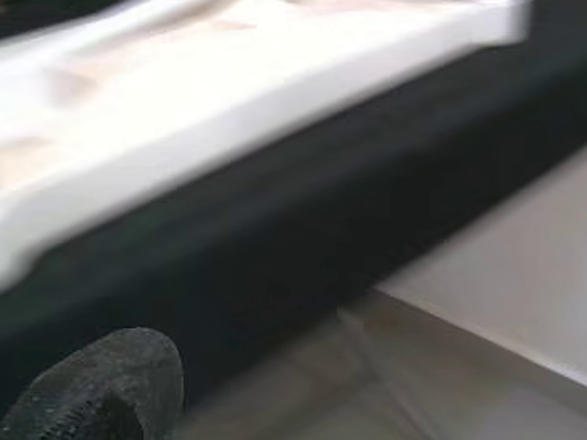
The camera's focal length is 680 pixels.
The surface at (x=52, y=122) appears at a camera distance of 0.494 m.
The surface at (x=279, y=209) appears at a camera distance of 0.450 m.
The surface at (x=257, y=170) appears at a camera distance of 0.472 m.
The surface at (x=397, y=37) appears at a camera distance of 0.574 m.
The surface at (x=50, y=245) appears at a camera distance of 0.414 m.
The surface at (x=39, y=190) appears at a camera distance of 0.408 m.
